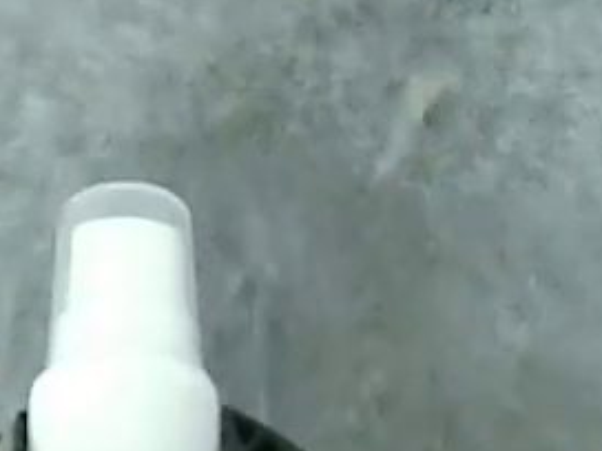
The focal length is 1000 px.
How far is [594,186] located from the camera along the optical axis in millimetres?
202

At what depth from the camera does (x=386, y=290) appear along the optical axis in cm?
19.2

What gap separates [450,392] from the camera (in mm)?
190

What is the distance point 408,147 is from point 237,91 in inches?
1.36

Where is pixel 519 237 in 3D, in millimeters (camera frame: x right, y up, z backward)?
(41, -3, -198)

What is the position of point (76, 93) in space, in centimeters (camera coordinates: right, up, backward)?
(-4.3, 2.5, -19.0)

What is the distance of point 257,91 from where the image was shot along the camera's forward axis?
0.640 feet

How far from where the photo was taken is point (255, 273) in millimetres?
184

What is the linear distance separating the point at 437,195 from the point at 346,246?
0.82 inches

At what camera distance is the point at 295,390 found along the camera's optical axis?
0.181m

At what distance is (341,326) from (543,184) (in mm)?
48

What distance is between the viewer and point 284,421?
7.09 inches

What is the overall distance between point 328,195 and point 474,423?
5.1 cm

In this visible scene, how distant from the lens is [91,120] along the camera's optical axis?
7.43 inches

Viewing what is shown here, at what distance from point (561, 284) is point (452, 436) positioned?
0.118 feet

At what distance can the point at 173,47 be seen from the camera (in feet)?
0.638

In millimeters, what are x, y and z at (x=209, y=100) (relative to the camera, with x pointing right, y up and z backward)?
(-18, 24, -192)
